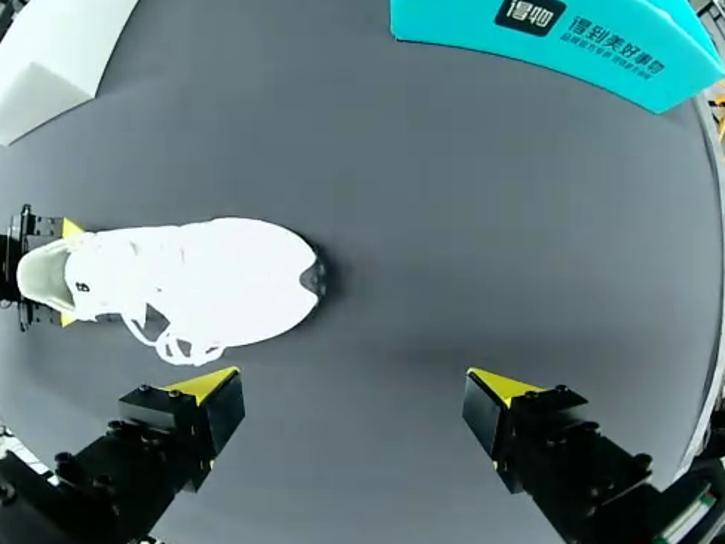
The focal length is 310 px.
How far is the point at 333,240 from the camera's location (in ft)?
0.852

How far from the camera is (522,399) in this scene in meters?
0.079

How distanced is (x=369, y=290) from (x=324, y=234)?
60mm

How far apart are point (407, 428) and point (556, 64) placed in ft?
1.350

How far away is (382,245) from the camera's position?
0.259 m

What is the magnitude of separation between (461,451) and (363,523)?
14.1cm

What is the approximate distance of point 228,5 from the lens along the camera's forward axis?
25.7 cm

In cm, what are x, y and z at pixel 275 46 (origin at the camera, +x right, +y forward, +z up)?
(-9.1, 25.7, 23.7)

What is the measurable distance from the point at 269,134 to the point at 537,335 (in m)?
0.312

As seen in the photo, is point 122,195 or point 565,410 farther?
point 122,195

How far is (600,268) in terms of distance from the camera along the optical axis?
255 mm

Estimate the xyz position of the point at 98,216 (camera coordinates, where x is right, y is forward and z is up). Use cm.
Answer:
(-30.8, 26.4, 6.2)

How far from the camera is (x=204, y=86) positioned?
260 mm

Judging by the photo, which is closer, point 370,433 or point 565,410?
point 565,410

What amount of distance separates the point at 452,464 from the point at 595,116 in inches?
16.10

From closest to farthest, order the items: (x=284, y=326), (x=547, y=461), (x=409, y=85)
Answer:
(x=547, y=461) → (x=284, y=326) → (x=409, y=85)

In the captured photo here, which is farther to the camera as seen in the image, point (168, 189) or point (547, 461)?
point (168, 189)

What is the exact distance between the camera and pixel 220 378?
90 millimetres

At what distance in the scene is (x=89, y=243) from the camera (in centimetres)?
16.5

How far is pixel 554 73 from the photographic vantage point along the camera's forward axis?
9.89 inches

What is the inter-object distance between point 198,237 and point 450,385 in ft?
0.782

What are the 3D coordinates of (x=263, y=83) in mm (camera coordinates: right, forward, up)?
(-98, 258, 186)

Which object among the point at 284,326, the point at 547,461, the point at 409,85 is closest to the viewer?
the point at 547,461
